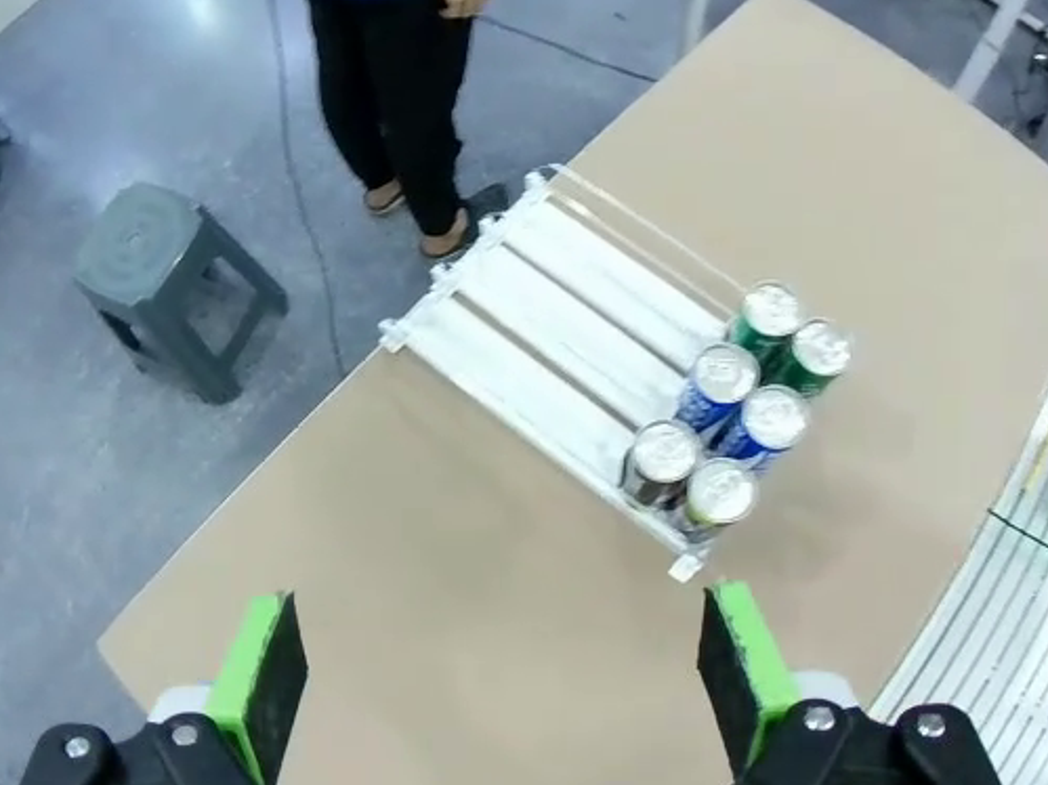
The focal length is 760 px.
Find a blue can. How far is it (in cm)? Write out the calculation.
Location: (767, 429)
Edge pixels: (741, 407), (784, 450)
Span in pixels = √((784 − 741)² + (450 − 407)²) = 61 px
Real span ≈ 4.8 cm
Depth = focal length × real span ÷ span in pixels = 760 × 4.8 ÷ 61 = 59.8 cm
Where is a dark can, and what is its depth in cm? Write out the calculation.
Location: (725, 372)
Edge pixels: (692, 369), (739, 407)
Span in pixels = √((739 − 692)² + (407 − 369)²) = 60 px
Real span ≈ 4.8 cm
Depth = focal length × real span ÷ span in pixels = 760 × 4.8 ÷ 60 = 60.8 cm
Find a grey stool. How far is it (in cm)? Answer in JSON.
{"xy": [152, 246], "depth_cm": 139.6}
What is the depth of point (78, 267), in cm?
139.2
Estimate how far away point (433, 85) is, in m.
1.233
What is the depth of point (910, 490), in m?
0.681
